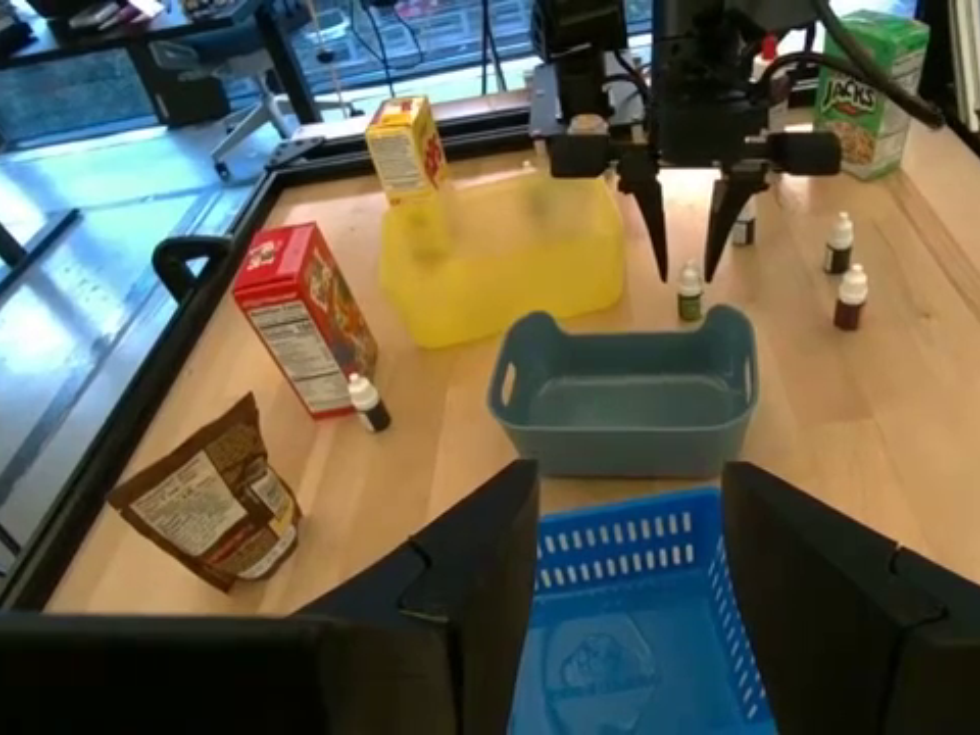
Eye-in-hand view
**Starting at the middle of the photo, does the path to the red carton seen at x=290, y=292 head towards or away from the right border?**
away from

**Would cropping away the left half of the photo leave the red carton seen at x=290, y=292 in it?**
no

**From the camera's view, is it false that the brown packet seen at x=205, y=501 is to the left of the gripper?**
no

